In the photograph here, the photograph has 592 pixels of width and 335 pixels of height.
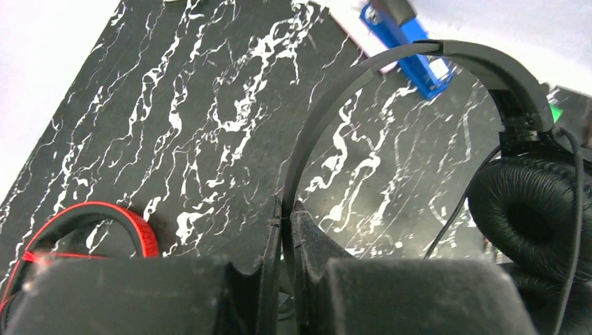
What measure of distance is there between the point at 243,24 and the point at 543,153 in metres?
0.388

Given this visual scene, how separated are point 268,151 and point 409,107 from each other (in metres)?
0.185

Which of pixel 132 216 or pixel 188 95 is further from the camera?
pixel 188 95

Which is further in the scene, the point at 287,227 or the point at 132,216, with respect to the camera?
the point at 132,216

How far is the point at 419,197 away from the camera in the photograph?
1.163ft

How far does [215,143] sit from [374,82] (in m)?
0.220

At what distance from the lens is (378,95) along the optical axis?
38.2cm

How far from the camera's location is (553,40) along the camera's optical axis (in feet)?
1.112

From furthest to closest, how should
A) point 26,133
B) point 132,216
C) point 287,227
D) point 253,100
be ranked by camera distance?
point 26,133 → point 253,100 → point 132,216 → point 287,227

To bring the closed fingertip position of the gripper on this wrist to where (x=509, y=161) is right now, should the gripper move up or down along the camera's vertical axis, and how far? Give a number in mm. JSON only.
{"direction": "up", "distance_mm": 23}

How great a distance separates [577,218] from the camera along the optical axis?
5.41 inches

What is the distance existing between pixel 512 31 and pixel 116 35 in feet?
1.734

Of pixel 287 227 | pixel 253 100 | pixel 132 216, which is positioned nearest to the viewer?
pixel 287 227

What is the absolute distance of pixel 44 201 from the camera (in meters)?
0.409

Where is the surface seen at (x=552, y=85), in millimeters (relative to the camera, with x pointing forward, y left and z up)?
(360, -316, 103)

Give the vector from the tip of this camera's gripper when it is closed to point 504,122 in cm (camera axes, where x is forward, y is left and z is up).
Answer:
(0.9, -11.6, 4.3)

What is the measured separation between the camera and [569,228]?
14.6 cm

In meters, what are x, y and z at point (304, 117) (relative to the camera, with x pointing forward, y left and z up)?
(0.388, -0.018, 0.068)

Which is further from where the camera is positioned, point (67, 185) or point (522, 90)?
point (67, 185)

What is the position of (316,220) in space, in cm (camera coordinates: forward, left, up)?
(36.4, -3.1, -6.0)

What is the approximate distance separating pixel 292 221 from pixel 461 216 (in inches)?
12.01

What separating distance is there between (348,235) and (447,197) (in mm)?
124

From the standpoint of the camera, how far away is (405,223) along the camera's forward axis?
1.151 feet

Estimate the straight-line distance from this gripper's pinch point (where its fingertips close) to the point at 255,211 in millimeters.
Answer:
230

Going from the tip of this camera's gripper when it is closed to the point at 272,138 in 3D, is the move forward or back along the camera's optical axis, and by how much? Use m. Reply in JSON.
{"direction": "forward", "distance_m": 0.239}

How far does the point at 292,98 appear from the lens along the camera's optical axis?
1.296 feet

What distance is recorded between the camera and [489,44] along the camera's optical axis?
371mm
